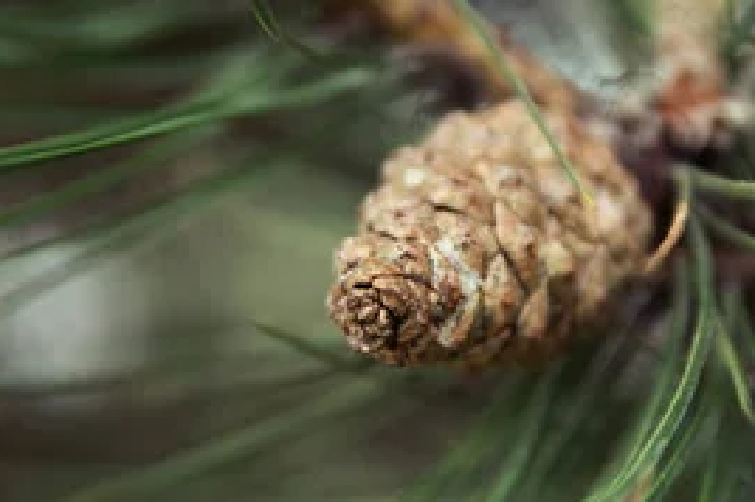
the pine cone at 488,243 breadth: 3.5 cm.
the brown twig at 401,4 depth (from camera): 34.7 cm.
the pine cone at 488,243 camera depth: 28.1 cm.
